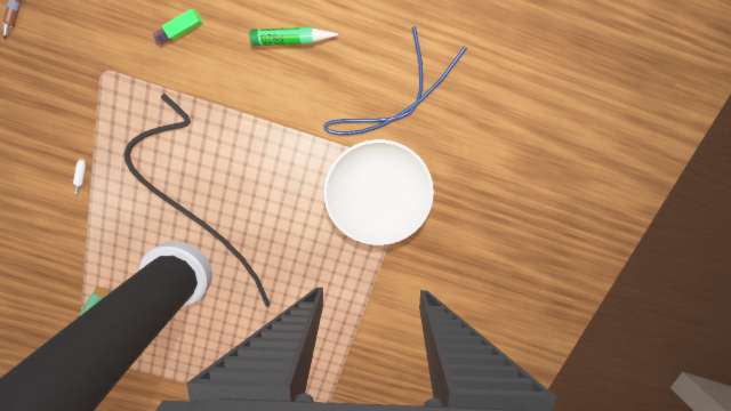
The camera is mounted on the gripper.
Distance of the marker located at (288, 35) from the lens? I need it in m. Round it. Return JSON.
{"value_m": 0.38}
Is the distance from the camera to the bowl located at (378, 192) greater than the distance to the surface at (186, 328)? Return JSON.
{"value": false}
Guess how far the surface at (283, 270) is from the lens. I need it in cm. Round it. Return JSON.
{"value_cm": 48}
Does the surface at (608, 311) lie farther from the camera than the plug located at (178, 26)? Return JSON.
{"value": true}
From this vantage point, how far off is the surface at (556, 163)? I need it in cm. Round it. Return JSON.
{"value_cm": 43}
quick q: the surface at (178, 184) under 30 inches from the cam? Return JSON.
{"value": true}
